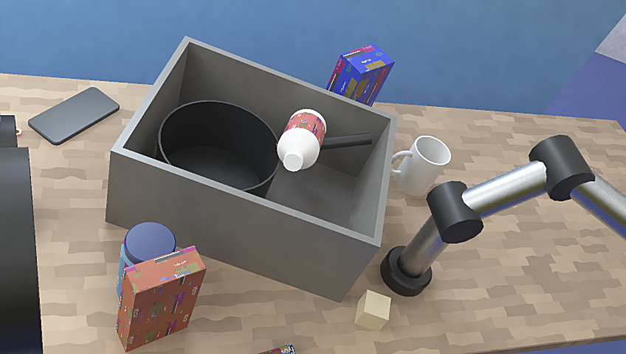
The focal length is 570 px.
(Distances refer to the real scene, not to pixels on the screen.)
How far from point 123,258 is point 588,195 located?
651 mm

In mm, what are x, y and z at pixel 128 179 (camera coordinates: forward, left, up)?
(815, 265, -4)

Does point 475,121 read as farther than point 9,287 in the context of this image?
Yes

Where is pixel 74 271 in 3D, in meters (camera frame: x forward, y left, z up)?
(0.831, 0.349, -0.138)

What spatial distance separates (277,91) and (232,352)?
0.454 metres

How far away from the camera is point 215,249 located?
2.941 ft

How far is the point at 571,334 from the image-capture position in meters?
1.049

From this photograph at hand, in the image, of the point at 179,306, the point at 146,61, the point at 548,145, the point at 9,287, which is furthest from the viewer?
the point at 146,61

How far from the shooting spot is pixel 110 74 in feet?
4.465

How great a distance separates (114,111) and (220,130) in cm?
20.1

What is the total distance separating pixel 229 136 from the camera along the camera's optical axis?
1039 millimetres

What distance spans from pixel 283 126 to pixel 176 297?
1.458 feet

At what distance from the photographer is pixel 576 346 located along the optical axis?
82.31 inches

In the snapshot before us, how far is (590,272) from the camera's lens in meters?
1.172

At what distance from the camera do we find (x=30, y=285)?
0.729ft

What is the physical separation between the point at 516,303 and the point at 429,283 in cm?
19.8

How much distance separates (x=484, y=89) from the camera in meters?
1.721

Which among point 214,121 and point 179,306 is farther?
point 214,121

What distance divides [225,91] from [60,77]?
0.528 metres

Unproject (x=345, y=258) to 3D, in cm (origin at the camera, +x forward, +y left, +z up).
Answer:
(84.9, -4.9, -12.2)

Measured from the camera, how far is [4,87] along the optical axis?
1.009 meters

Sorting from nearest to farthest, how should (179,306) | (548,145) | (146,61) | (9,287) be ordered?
(9,287) → (179,306) → (548,145) → (146,61)

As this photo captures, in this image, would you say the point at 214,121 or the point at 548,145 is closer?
the point at 548,145
